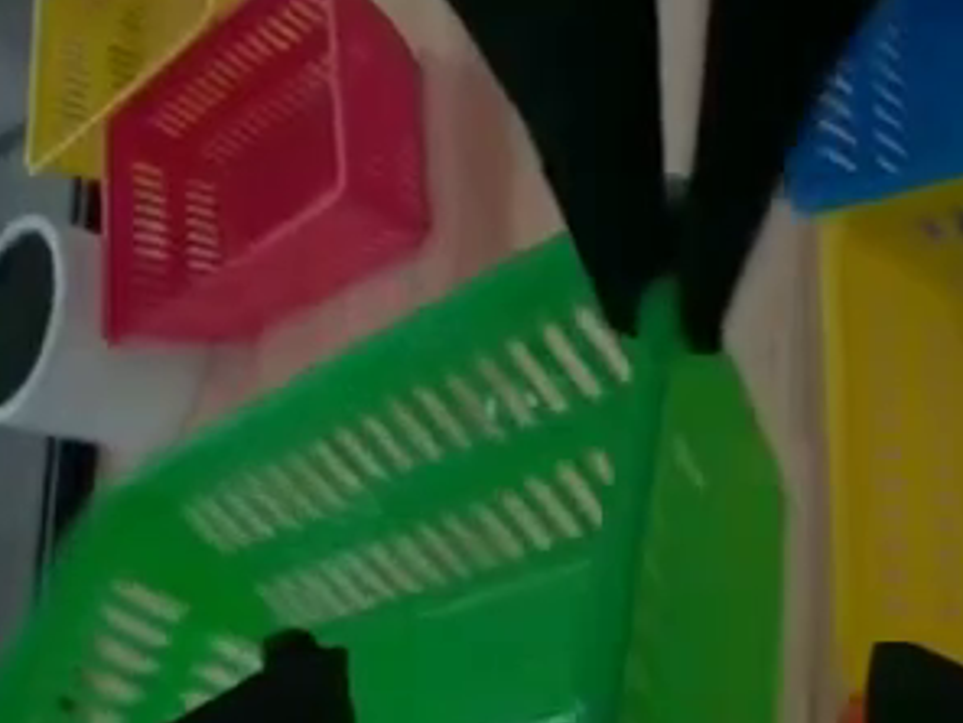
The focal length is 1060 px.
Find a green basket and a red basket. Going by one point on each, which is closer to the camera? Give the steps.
Green basket: at (492, 503), depth ≈ 20.5 cm
Red basket: at (268, 190), depth ≈ 47.8 cm
Comparison: 20.5 < 47.8
Answer: green basket
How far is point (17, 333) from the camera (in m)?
0.472
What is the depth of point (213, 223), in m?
0.490
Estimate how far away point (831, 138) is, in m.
0.251
